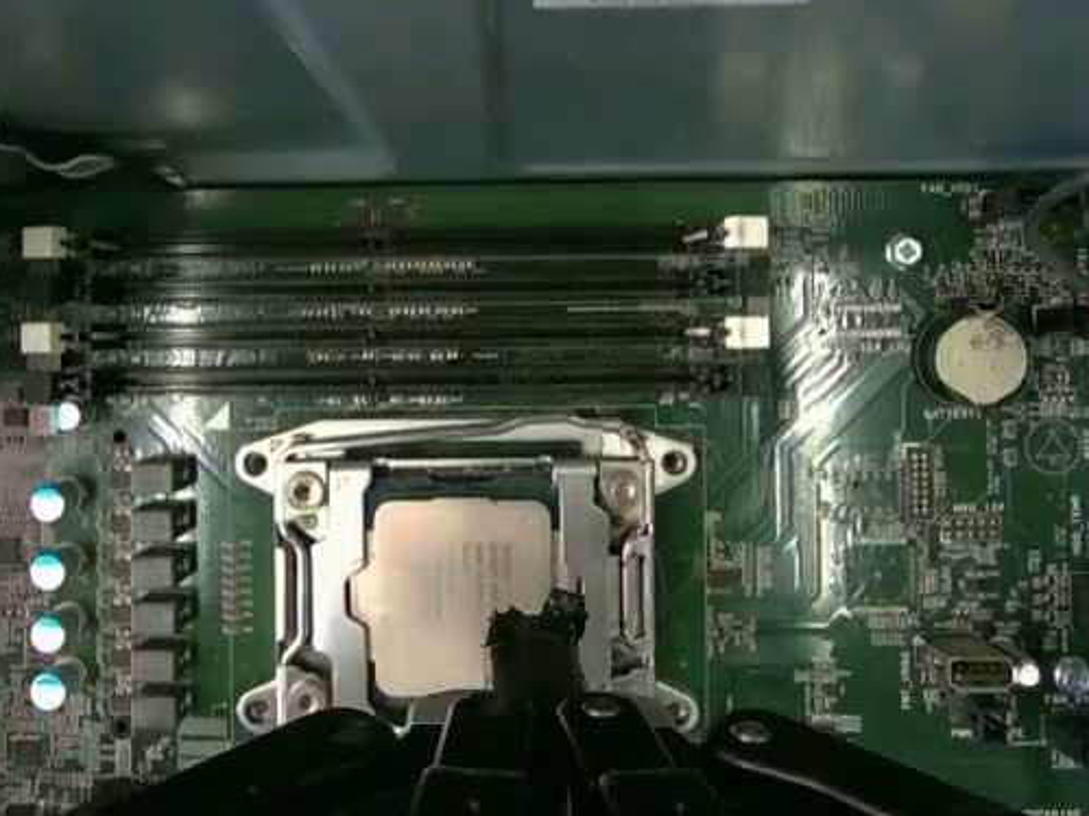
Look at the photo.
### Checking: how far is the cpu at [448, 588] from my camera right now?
I'd estimate 18.8 centimeters.

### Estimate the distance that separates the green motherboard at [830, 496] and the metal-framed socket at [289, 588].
12.3 centimeters

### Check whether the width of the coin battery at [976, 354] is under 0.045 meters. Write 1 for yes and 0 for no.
1

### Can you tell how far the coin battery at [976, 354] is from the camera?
That's 18.8 centimeters.

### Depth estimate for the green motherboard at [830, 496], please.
19.4 centimeters.

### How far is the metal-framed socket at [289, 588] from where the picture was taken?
Roughly 19.2 centimeters from the viewpoint.

